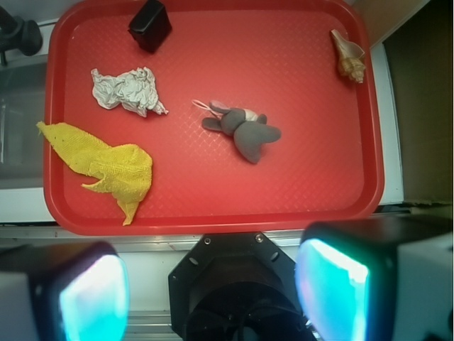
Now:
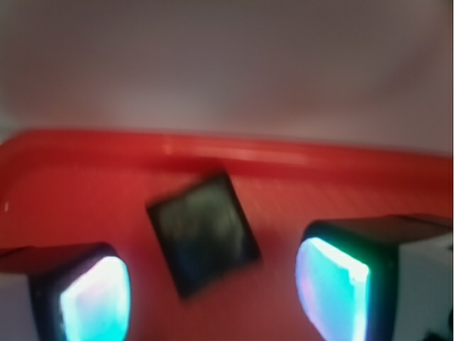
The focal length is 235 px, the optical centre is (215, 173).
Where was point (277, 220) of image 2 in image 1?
[204, 20]
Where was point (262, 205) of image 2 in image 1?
[197, 15]
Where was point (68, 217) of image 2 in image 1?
[117, 27]
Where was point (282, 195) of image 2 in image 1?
[206, 11]
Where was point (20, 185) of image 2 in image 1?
[92, 17]
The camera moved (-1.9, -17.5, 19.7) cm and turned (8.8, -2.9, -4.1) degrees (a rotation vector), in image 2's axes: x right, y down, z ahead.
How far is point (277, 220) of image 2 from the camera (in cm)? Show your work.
Same point in image 1: (204, 20)
Lens distortion: too large to triangulate
Depth ~ 12.2 cm
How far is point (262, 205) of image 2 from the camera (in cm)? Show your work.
Same point in image 1: (197, 15)
Lens distortion: too large to triangulate
Depth ~ 12.4 cm
